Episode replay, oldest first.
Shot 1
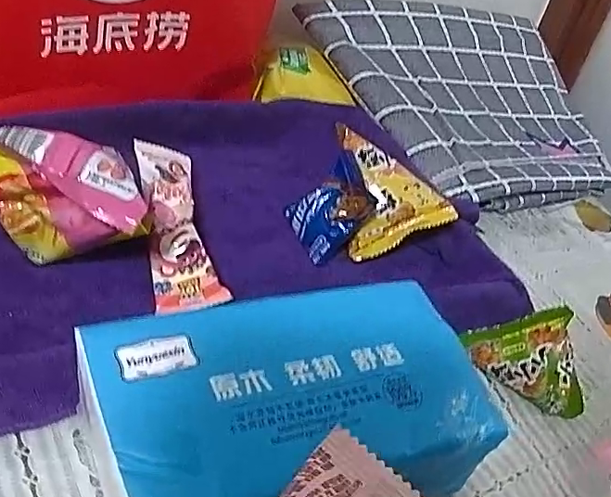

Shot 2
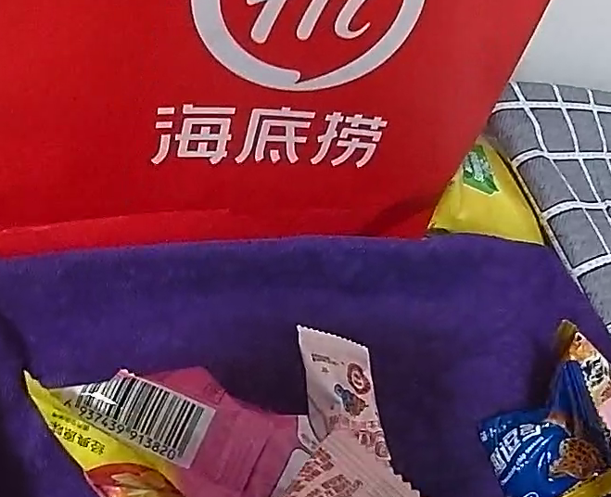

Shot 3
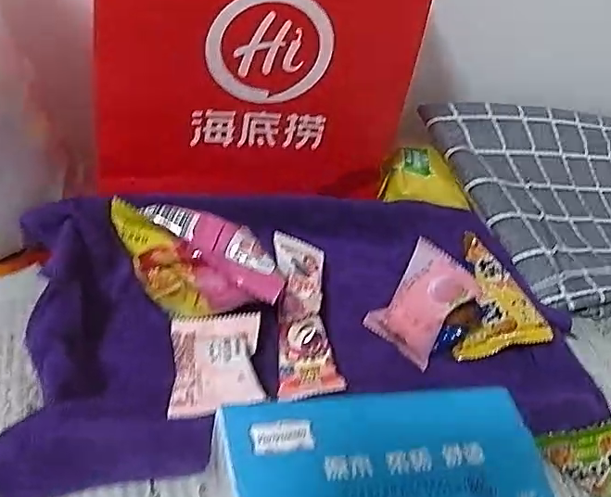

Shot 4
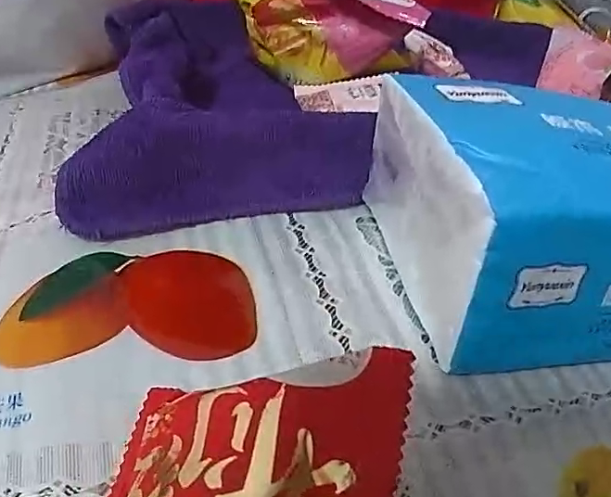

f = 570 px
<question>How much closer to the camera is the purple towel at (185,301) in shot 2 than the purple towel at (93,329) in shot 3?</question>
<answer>75 millimetres</answer>
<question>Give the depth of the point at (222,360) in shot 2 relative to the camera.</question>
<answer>240 millimetres</answer>
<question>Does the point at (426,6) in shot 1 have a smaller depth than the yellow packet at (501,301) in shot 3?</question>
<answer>no</answer>
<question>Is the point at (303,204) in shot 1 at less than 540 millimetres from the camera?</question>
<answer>yes</answer>
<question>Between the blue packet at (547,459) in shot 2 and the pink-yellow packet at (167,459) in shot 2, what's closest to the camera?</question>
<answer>the pink-yellow packet</answer>
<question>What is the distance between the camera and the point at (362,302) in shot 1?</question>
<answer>239 millimetres</answer>
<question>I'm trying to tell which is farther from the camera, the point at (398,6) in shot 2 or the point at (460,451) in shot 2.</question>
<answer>the point at (460,451) in shot 2</answer>
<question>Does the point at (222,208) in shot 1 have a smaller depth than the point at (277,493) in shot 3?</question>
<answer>no</answer>
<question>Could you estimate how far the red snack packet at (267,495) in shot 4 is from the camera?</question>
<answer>87 millimetres</answer>
